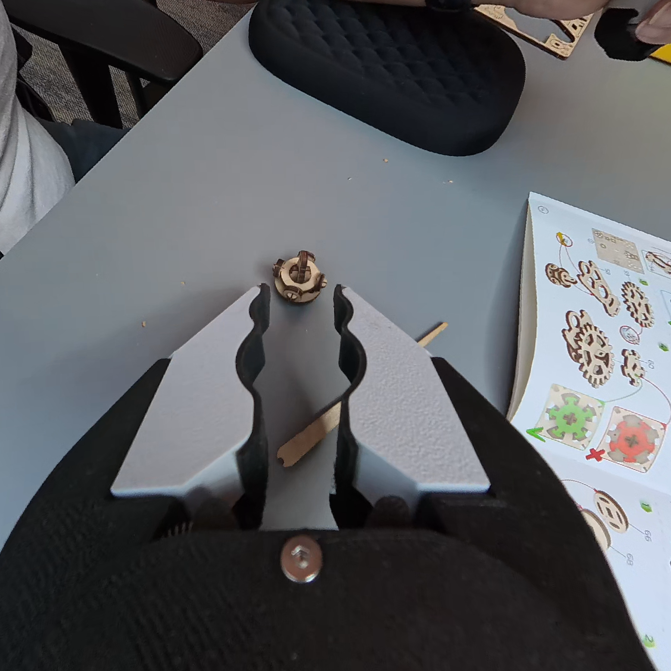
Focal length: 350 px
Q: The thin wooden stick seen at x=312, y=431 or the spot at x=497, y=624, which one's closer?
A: Looks like the spot at x=497, y=624.
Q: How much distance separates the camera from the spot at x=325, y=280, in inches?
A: It's roughly 7 in from the lens.
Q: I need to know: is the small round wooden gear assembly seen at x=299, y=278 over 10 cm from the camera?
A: yes
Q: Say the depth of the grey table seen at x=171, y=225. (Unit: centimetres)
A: Roughly 17 cm from the viewpoint.
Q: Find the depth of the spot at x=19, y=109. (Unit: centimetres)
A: Roughly 23 cm from the viewpoint.
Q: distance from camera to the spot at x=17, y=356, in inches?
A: 5 in, roughly.
